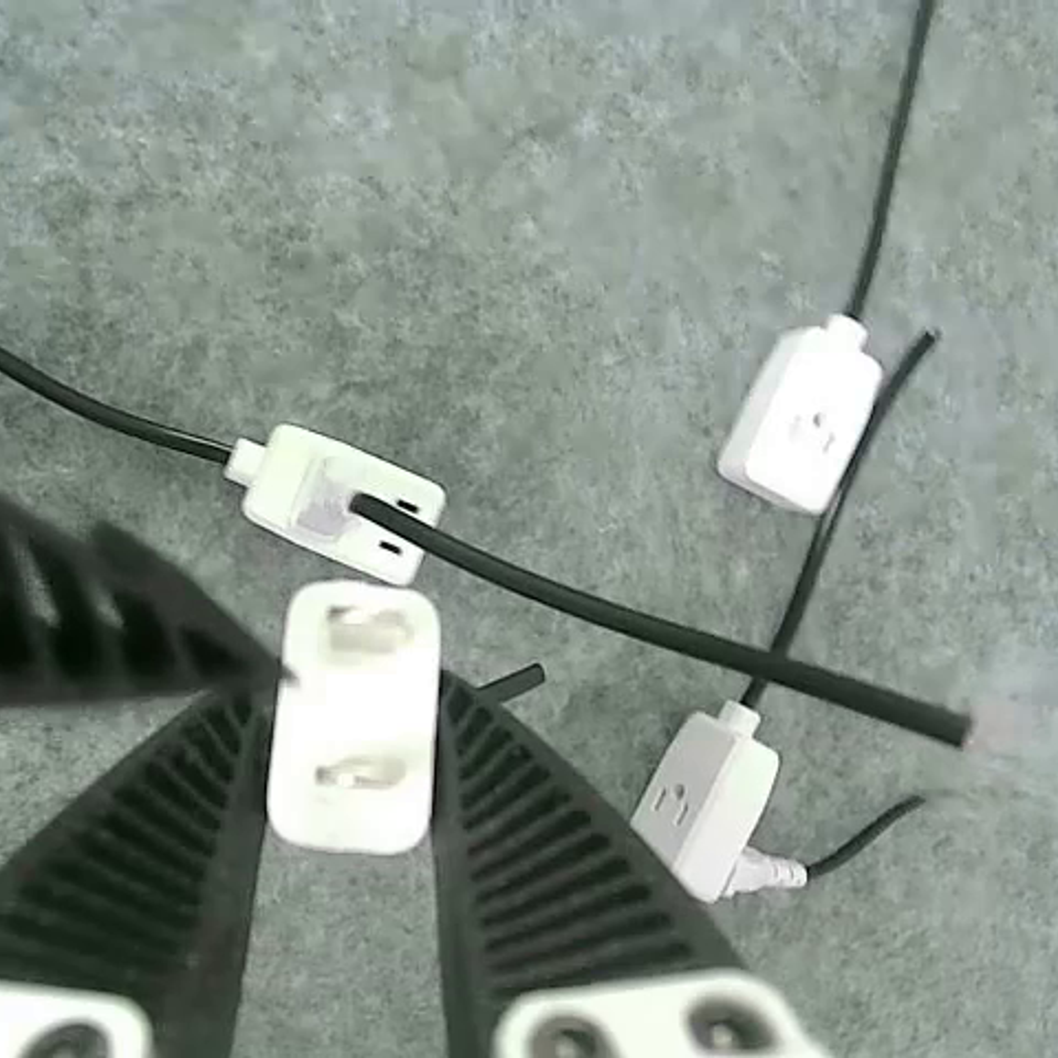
**Would nudging the camera rightward bring the corded socket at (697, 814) closer to the middle of the view?**
yes

**Sweeping your gaze down the frame from its upper edge, which would you notice first, the white plug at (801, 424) or the corded socket?**
the white plug

**If the picture were mirrored top-to-bottom, would the white plug then sit nearer the top edge than the corded socket?**
no

